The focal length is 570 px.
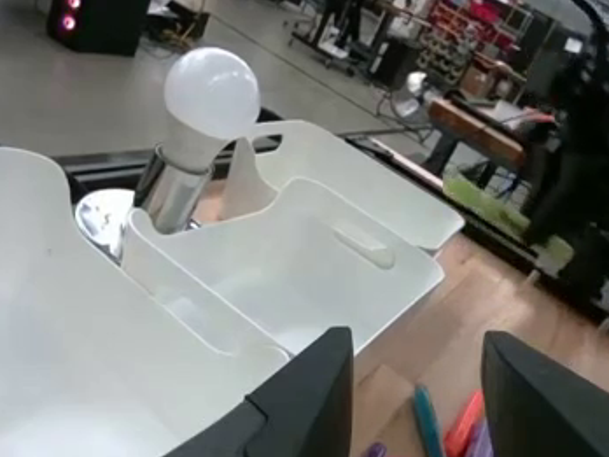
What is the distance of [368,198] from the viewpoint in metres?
0.57

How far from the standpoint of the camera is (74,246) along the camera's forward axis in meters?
0.32

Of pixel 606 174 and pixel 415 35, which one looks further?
pixel 415 35

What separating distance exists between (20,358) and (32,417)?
0.04m

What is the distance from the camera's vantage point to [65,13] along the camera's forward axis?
3156 mm

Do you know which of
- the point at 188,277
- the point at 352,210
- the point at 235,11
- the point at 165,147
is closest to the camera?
the point at 188,277

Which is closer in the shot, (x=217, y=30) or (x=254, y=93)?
(x=254, y=93)

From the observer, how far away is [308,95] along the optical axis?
3545 millimetres

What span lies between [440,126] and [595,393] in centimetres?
164.7

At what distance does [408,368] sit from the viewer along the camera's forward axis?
0.42 metres

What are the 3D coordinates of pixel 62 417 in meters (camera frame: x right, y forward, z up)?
(-0.113, 0.277, -0.089)

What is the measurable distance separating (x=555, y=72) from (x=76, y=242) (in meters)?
0.33

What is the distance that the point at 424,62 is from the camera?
395.1cm

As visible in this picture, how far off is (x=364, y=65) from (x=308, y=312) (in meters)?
3.96

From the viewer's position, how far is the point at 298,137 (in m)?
0.58

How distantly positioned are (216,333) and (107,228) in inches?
5.47

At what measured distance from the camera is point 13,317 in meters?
0.32

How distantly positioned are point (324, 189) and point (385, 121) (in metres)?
3.34

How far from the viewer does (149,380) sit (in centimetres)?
29.7

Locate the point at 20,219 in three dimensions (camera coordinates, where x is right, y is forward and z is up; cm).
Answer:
(-15.0, 32.4, 0.4)

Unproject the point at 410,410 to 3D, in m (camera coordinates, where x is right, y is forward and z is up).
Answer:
(0.073, 0.380, -0.126)

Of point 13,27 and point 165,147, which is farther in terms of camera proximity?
point 13,27

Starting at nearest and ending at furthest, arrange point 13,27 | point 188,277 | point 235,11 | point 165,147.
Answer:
point 188,277, point 165,147, point 13,27, point 235,11
